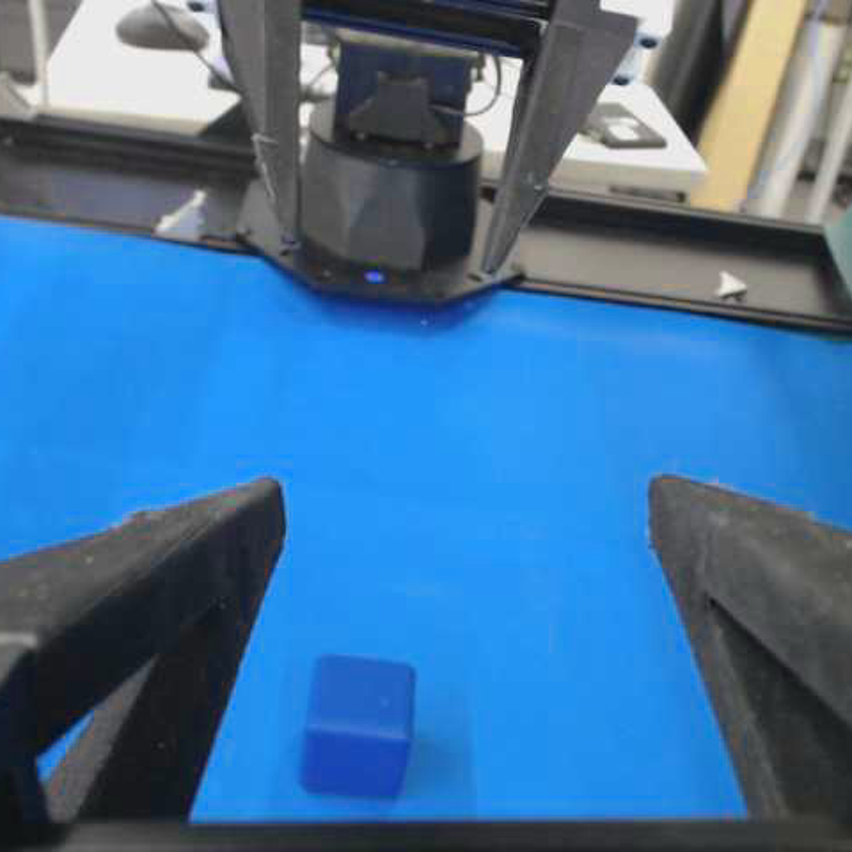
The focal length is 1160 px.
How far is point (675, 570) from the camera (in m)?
0.148
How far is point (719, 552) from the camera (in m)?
0.128
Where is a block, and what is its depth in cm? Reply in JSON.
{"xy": [359, 725], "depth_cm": 40.8}
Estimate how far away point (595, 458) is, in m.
0.652
